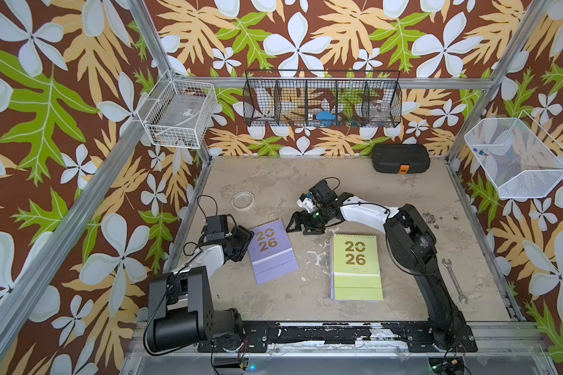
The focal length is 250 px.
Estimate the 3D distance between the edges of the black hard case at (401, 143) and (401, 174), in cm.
16.8
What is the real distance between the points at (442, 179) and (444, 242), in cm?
33.4
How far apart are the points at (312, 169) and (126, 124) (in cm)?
71.8
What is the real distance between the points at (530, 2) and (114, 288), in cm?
146.0
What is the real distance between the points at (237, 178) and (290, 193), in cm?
25.6
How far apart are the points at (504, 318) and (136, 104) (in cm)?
132.7
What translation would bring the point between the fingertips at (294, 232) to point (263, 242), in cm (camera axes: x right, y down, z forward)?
-11.6, 3.5, 0.1
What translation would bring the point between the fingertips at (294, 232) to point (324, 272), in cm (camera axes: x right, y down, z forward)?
10.8, 12.7, -5.7
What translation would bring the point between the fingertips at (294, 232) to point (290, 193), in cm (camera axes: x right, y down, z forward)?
-3.2, -13.8, 16.2
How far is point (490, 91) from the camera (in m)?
0.967
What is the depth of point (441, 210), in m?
1.051
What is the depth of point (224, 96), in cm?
101.5
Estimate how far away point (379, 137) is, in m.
1.190
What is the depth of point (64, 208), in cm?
55.0
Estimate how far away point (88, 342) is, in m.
0.610
